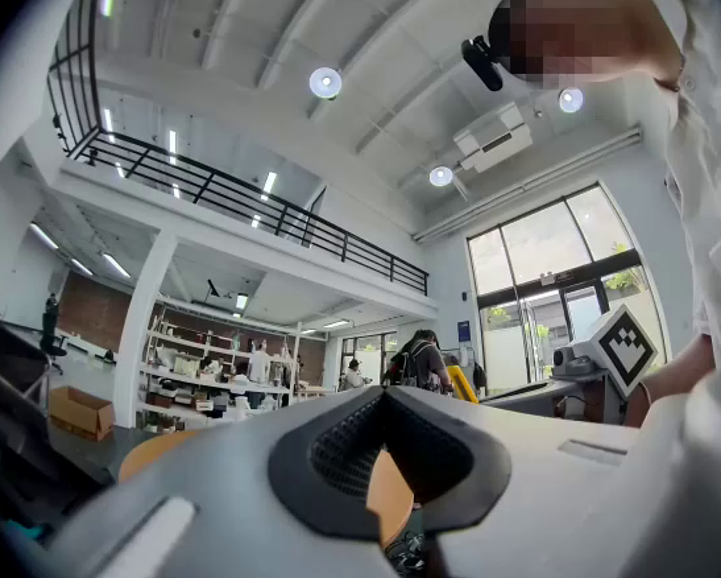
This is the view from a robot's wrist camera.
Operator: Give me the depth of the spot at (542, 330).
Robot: 2.74 metres
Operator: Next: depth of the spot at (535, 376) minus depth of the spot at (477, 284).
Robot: -1.39 metres
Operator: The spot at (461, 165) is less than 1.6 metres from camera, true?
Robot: no
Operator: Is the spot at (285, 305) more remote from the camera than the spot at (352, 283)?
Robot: yes
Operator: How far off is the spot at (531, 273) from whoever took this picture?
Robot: 3.06 metres
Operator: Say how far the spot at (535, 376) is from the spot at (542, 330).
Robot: 0.86 metres
